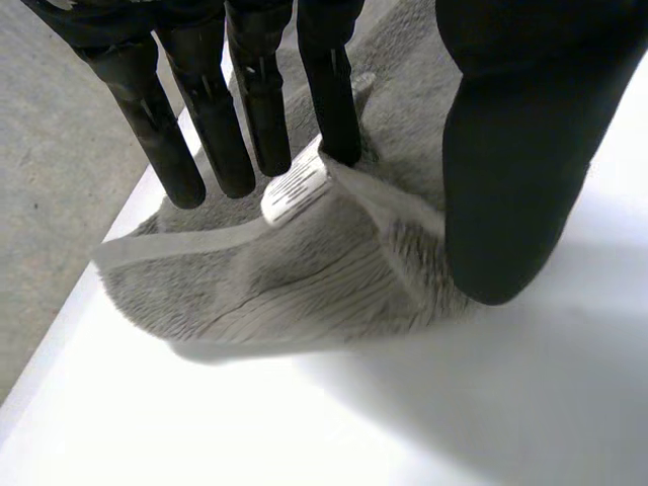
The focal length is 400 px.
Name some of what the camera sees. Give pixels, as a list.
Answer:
- towel (305,282)

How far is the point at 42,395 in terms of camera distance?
1.519 ft

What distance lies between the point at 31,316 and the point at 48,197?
0.17 meters

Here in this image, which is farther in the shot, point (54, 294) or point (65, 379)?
point (54, 294)

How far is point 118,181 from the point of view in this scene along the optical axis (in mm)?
640

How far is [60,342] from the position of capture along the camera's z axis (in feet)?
1.70

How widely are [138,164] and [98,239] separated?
138mm

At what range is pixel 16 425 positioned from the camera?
0.47 metres

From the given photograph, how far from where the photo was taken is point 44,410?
0.44 m

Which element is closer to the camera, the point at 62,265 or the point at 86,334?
the point at 86,334

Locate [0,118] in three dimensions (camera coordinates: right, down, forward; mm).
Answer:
(-447, -176, 543)

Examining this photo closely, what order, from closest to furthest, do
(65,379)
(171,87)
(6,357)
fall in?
(65,379)
(6,357)
(171,87)

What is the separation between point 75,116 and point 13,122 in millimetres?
77

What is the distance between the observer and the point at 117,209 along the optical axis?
25.22 inches

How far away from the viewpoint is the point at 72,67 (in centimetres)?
59.3

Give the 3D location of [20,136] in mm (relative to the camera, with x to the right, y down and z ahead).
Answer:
(-431, -156, 557)

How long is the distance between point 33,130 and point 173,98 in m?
0.22

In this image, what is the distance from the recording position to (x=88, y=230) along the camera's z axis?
61.6cm
